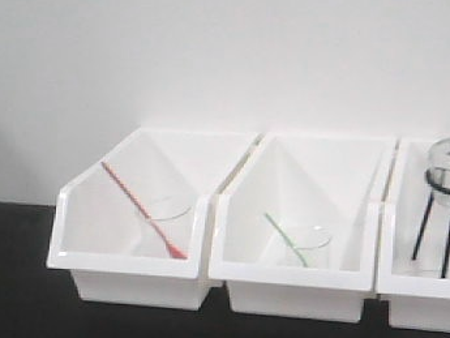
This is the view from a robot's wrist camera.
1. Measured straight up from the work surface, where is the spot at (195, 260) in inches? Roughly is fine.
3 inches
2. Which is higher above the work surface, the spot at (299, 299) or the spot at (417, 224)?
the spot at (417, 224)
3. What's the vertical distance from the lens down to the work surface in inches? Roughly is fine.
14 inches
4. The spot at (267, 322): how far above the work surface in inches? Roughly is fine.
0 inches
